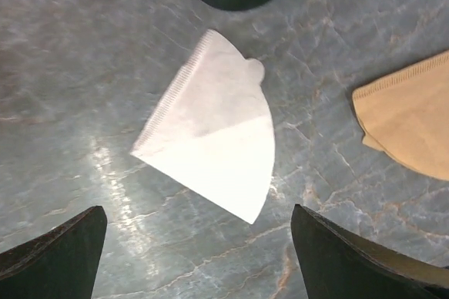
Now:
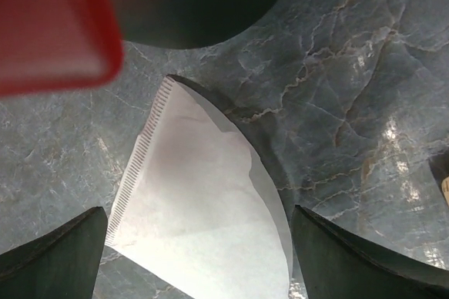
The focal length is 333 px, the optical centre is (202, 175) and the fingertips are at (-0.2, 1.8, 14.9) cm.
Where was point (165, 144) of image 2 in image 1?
[203, 70]
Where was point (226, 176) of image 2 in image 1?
[244, 88]
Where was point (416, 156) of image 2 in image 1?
[338, 86]
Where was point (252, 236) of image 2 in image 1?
[257, 128]
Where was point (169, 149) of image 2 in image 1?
[206, 74]
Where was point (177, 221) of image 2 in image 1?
[203, 124]
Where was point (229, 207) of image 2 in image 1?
[243, 109]
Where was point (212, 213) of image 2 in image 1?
[231, 114]
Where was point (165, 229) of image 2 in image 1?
[192, 132]
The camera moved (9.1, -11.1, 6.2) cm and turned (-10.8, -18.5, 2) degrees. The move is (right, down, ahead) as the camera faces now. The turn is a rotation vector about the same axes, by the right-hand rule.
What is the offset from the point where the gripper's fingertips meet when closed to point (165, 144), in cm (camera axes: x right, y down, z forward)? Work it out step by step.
In image 1: (203, 70)
Lens distortion: small
Without the rotation = (203, 70) rotated by (10.8, 18.5, -2) degrees = (314, -15)
Disparity in y = -15 - 144 = -159 px
Pixels from centre = -15 - 175 = -190 px
Depth = (focal length * move down - pixels from centre * move ahead) / disparity = (333 * (-11.1) - (-190) * 6.2) / (-159) = (-3696.3 - (-1178)) / (-159) = -2518.3 / (-159) = 15.8 cm
Right of the camera = (x - centre x) * depth / focal length = (165 - 202) * 15.8 / 333 = -1.8 cm
Down from the camera = (y - centre y) * depth / focal length = (144 - 175) * 15.8 / 333 = -1.5 cm
From the fingertips = (right, down, depth) - fingertips = (-1.8, -1.5, 15.8) - (-0.2, 1.8, 14.9) = (-1.6, -3.3, 0.9) cm
Between the fingers? no
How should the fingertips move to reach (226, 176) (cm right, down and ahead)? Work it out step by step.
In image 1: (244, 88)
Lens distortion: small
Without the rotation = (244, 88) rotated by (10.8, 18.5, -2) degrees = (366, -1)
Disparity in y = -1 - 176 = -177 px
Pixels from centre = -1 - 175 = -176 px
Depth = (focal length * move down - pixels from centre * move ahead) / disparity = (333 * (-11.1) - (-176) * 6.2) / (-177) = (-3696.3 - (-1091.2)) / (-177) = -2605.1 / (-177) = 14.7 cm
Right of the camera = (x - centre x) * depth / focal length = (226 - 202) * 14.7 / 333 = 1.1 cm
Down from the camera = (y - centre y) * depth / focal length = (176 - 175) * 14.7 / 333 = 0.0 cm
From the fingertips = (right, down, depth) - fingertips = (1.1, 0.0, 14.7) - (-0.2, 1.8, 14.9) = (1.3, -1.8, -0.2) cm
Between the fingers? maybe
